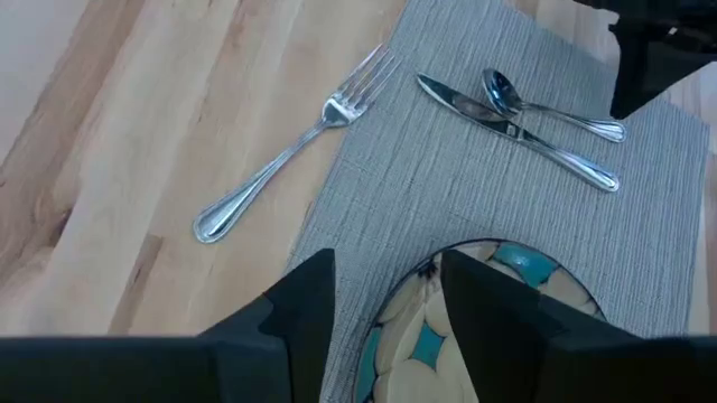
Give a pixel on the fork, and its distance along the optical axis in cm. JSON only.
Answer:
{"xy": [294, 151], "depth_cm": 26.9}

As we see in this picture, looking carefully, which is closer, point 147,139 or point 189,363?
point 189,363

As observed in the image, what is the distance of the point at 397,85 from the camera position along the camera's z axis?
305 mm

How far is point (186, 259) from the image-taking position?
0.236m

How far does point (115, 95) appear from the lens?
0.244m

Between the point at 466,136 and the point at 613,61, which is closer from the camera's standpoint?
the point at 466,136

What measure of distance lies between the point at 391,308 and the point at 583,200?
0.218 metres

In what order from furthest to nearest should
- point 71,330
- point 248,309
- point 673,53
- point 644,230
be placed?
point 644,230, point 673,53, point 71,330, point 248,309

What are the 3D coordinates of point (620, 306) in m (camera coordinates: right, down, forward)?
(0.231, 0.091, 0.320)

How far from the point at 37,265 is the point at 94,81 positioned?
124 mm

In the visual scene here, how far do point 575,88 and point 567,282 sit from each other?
0.660ft

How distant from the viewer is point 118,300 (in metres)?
0.221

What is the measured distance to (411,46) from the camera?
1.042 feet

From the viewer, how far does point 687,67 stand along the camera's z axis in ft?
0.952

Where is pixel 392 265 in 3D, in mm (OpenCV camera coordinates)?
(23, 46, 272)

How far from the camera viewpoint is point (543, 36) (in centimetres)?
36.4

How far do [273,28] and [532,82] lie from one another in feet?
0.797

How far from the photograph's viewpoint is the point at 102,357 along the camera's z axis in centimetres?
3.3
